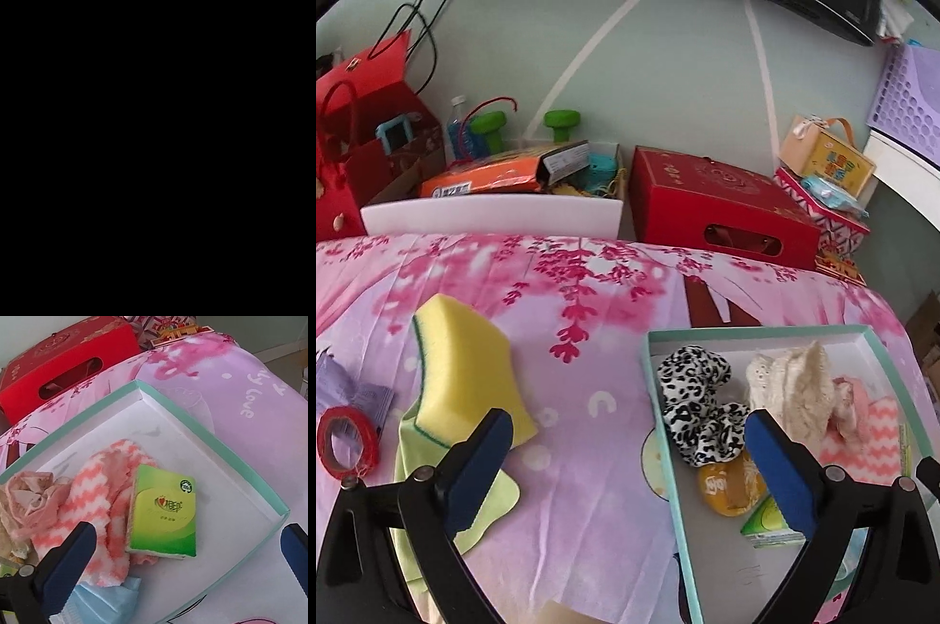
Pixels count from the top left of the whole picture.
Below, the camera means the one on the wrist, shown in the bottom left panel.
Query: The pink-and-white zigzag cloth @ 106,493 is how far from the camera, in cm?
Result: 15.0cm from the camera.
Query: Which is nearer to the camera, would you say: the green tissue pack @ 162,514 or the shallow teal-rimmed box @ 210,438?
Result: The green tissue pack is closer to the camera.
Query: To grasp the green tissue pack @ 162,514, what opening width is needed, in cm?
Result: Looks like 4.7cm.
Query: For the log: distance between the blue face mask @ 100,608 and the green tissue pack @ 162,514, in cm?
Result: Close to 8.4cm.
